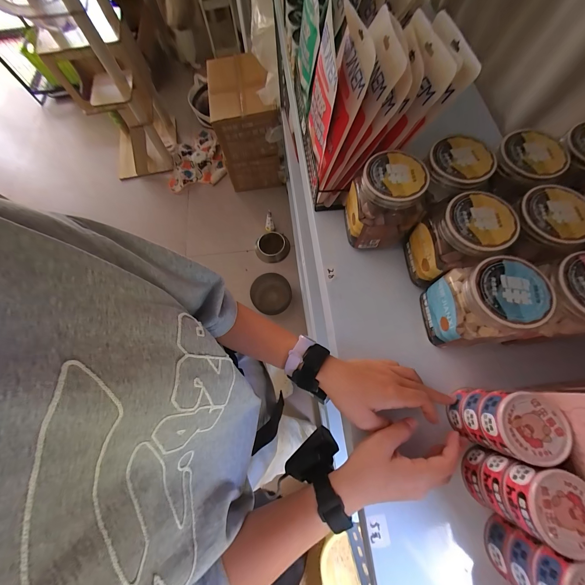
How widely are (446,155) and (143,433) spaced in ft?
1.47

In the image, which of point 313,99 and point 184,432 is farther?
point 313,99

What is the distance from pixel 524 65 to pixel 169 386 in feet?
2.57

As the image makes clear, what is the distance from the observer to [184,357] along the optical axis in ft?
0.72

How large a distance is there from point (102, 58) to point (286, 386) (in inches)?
60.68

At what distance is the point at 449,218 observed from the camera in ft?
0.98

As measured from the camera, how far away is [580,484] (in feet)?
0.74

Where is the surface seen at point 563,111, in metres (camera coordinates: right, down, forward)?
(0.458, -0.305, 0.420)

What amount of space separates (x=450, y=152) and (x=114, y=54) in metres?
1.45

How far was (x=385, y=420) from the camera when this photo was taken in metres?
0.30

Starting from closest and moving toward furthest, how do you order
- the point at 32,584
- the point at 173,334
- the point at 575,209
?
the point at 32,584
the point at 173,334
the point at 575,209

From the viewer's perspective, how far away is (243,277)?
4.598 ft

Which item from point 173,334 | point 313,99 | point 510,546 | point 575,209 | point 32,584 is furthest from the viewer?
point 313,99

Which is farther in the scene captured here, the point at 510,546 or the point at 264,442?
the point at 264,442

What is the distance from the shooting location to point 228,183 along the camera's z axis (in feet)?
4.89

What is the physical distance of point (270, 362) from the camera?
346mm

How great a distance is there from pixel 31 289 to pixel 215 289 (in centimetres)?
19.1

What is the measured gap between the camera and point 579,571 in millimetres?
207

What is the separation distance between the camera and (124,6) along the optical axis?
1.48m

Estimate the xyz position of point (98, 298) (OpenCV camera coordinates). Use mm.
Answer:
(-143, 5, 183)

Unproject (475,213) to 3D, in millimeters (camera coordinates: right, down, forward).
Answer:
(219, -95, 298)

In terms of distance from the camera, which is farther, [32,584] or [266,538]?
[266,538]

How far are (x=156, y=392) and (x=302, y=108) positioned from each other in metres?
0.50
